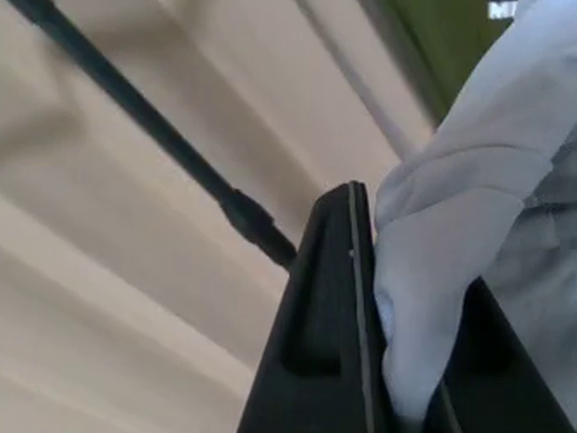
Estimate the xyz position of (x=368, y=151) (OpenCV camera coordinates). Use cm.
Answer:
(11.6, -9.2, 79.4)

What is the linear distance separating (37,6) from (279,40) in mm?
304

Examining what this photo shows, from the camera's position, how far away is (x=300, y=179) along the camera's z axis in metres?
0.801

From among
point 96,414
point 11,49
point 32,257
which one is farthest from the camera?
point 96,414

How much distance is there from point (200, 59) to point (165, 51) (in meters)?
0.041

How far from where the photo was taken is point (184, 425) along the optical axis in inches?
43.47

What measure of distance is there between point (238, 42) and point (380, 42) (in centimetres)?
17.3

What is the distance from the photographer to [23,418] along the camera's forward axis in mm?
969

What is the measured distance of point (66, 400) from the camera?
970 mm

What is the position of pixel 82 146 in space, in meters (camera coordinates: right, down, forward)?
(-0.243, -0.084, 0.697)

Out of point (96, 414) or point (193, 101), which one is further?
point (96, 414)

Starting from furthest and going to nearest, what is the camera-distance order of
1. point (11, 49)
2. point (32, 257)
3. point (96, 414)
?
point (96, 414) > point (32, 257) > point (11, 49)

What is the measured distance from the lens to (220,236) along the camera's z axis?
2.757 ft

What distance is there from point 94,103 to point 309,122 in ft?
0.859

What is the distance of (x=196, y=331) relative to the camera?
0.954 m

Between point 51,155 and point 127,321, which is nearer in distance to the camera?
point 51,155

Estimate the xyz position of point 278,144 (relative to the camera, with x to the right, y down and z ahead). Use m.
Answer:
(-0.011, -0.096, 0.757)

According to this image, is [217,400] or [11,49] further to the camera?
[217,400]

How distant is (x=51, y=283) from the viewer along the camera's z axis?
2.683 ft

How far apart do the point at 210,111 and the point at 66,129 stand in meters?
0.166

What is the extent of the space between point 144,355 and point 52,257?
25.8 cm

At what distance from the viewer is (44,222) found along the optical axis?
29.49 inches

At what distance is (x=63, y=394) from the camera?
0.955m
